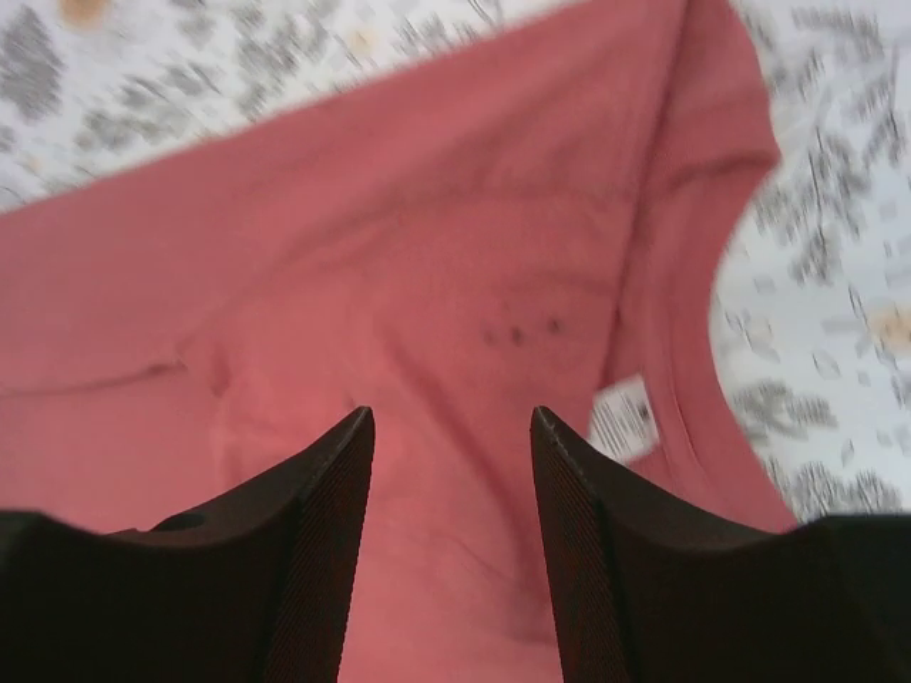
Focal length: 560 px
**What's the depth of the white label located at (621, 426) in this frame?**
0.22 metres.

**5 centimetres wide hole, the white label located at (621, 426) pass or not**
Yes.

